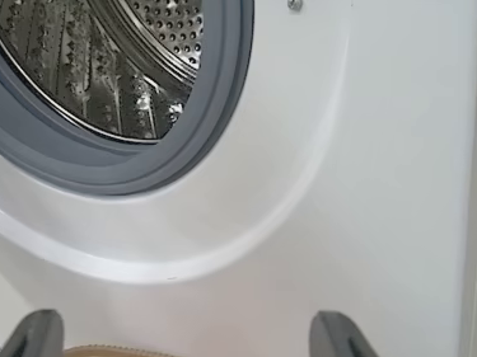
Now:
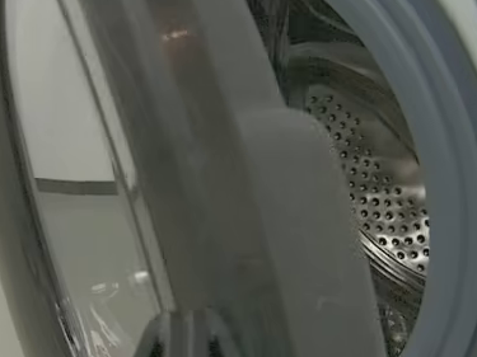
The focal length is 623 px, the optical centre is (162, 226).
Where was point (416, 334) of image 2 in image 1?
[203, 50]
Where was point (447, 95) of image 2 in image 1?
out of view
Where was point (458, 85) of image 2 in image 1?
out of view
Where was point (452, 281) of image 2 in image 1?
out of view
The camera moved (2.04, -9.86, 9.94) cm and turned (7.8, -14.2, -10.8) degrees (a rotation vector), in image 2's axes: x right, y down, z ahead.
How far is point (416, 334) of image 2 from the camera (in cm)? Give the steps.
In image 1: (203, 50)
Lens distortion: small
Corrected for the turn = (203, 50) rotated by (-7.8, 14.2, 10.8) degrees = (386, 157)
Shift in y = 157 - 334 = -177 px
Pixels from centre = 157 - 226 = -69 px
Depth = (focal length * move down - pixels from centre * move ahead) / shift = (623 * (-9.86) - (-69) * 9.94) / (-177) = (-6142.78 - (-685.86)) / (-177) = -5456.92 / (-177) = 30.8 cm
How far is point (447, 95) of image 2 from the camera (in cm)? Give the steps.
In image 1: out of view, so can't triangulate
Estimated depth ≈ 25.5 cm
